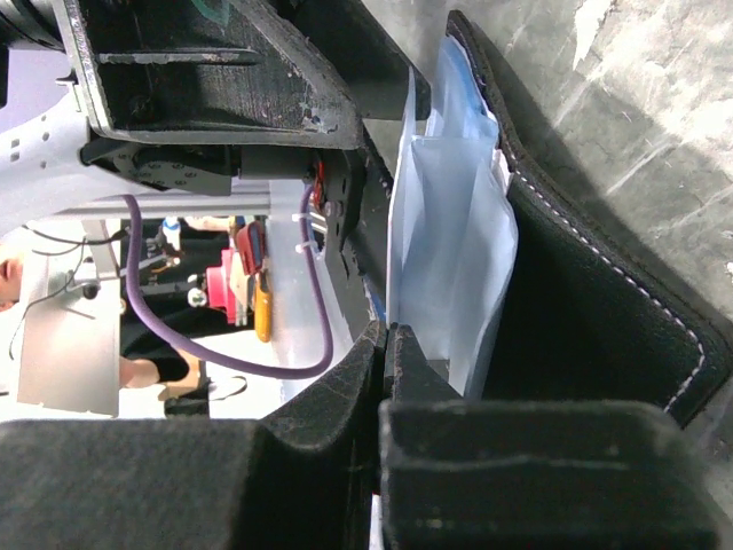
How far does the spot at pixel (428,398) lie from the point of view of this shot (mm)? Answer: It's about 86 millimetres away.
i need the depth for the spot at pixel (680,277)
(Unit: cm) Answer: Around 10.2 centimetres.
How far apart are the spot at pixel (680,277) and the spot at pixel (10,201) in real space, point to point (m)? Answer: Roughly 0.418 metres.
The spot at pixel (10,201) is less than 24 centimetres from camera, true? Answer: no
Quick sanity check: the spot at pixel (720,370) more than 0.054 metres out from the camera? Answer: yes
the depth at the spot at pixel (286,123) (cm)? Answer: I'd say 14.6 centimetres.
